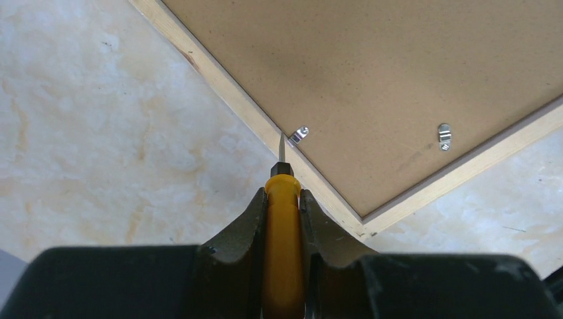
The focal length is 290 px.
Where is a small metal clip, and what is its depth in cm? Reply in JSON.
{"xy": [300, 134], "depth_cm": 24.8}
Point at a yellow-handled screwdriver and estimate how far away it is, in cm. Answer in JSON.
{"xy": [283, 232], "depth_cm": 10.4}
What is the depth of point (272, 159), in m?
0.26
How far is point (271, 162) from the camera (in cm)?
26.4
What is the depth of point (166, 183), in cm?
29.2
